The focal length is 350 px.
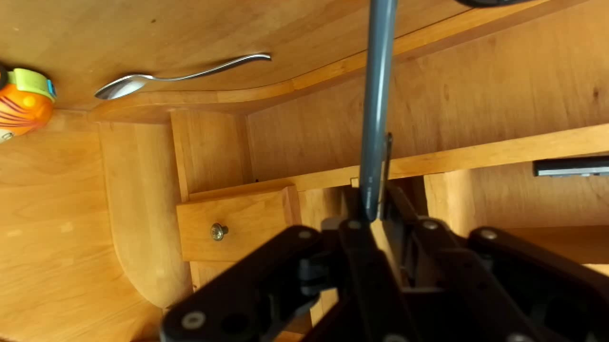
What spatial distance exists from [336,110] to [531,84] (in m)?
0.245

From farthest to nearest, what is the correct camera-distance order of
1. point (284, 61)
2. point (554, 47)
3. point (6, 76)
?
point (284, 61)
point (554, 47)
point (6, 76)

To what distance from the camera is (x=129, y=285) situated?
547mm

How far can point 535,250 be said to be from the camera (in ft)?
0.366

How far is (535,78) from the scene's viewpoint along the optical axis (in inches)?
14.49

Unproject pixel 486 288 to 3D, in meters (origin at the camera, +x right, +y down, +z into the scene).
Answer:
(0.045, 0.029, 0.087)

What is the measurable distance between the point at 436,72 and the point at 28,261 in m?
0.574

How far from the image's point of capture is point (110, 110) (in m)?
0.491

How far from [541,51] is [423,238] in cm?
35.1

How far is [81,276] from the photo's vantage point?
50.0 centimetres

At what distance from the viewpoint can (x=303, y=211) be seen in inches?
15.32

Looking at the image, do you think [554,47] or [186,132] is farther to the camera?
[186,132]

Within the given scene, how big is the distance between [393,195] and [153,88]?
16.30 inches

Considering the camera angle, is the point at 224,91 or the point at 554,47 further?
the point at 224,91

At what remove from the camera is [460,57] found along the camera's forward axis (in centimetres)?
41.0

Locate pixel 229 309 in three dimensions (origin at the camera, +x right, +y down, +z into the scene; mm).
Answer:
(-19, 34, 86)

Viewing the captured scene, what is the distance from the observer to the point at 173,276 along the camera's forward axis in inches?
23.41

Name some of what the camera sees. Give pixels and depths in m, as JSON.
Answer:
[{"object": "black pen", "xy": [378, 104], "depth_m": 0.141}]
